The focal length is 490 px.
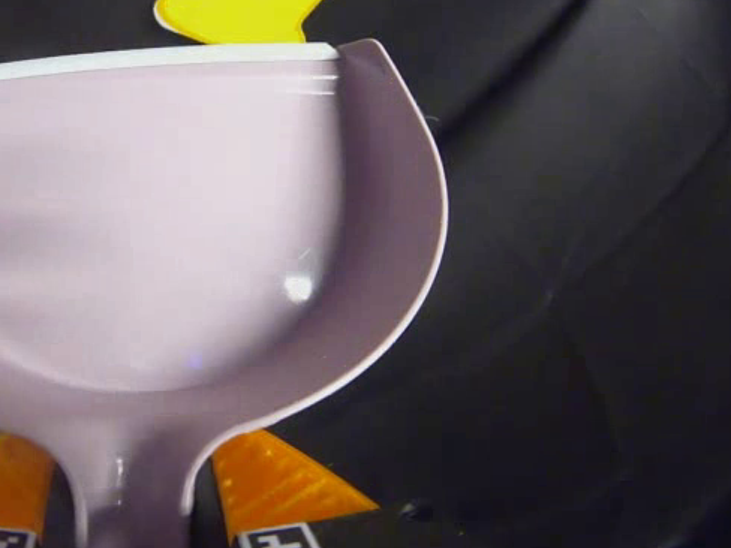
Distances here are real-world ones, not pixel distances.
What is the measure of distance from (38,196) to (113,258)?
35mm

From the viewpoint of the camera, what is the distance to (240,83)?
155 millimetres

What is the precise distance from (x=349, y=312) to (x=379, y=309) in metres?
0.014

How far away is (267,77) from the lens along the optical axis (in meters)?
0.160

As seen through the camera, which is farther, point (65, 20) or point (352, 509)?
point (65, 20)

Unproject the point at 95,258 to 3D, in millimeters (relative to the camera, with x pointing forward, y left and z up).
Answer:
(131, 82, 4)

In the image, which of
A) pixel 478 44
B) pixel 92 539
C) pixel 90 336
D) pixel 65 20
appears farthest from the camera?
pixel 478 44

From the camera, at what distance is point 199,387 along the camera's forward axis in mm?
133

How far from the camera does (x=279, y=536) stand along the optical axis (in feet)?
0.254

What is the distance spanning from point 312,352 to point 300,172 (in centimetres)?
6.8

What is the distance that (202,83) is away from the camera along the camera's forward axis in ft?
0.493

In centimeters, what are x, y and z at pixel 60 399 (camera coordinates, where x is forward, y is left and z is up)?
(11.0, 7.9, -4.3)

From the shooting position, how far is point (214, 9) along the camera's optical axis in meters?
0.294

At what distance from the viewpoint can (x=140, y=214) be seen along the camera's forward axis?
0.139 metres

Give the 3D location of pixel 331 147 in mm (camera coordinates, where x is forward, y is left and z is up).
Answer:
(167, 11, 50)

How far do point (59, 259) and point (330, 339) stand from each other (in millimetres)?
88

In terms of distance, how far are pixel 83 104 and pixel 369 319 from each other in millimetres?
124

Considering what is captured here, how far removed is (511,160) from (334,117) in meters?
0.361

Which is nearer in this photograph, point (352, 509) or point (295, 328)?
point (352, 509)

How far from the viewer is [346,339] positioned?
13.6cm

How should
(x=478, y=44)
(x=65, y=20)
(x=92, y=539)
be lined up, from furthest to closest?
(x=478, y=44) → (x=65, y=20) → (x=92, y=539)

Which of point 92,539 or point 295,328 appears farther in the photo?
point 295,328

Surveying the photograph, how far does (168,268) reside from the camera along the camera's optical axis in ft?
0.460
